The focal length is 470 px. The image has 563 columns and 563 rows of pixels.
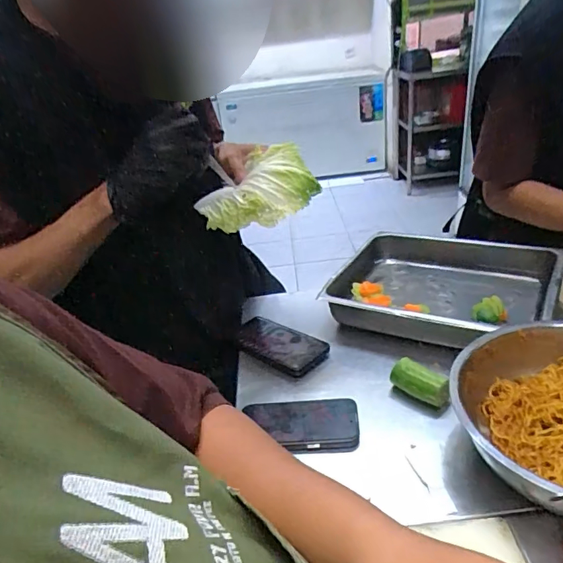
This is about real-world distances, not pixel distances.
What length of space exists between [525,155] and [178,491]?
3.375ft

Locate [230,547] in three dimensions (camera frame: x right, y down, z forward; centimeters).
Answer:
(-2.1, 10.9, 18.7)

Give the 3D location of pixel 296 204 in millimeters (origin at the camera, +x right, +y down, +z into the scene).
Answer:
(21, -100, 630)

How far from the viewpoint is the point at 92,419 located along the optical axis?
0.636 ft

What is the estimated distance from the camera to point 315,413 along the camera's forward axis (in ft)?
1.896

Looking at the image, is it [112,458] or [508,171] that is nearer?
[112,458]

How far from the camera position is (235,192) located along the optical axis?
0.654 metres

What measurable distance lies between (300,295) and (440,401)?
0.361 meters

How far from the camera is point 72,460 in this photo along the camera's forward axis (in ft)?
0.579

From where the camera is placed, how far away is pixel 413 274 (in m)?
0.849

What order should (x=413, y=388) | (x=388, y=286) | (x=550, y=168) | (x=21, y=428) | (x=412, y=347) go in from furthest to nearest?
(x=550, y=168)
(x=388, y=286)
(x=412, y=347)
(x=413, y=388)
(x=21, y=428)

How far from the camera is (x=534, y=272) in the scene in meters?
0.780

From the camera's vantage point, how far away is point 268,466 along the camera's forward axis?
0.873 ft

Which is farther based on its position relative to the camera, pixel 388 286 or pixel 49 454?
pixel 388 286

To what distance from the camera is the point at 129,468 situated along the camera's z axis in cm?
19.4

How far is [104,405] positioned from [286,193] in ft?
1.546

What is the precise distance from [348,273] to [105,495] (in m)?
0.778

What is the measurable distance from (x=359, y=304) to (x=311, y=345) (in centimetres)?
9.4

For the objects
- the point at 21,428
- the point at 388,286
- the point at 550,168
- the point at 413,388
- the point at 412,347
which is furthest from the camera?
the point at 550,168

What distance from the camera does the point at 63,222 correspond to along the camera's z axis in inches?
23.26

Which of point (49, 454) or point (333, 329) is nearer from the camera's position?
point (49, 454)

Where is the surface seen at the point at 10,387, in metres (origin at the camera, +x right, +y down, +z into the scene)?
(-0.103, 0.040, 0.179)

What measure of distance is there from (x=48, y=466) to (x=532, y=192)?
877mm
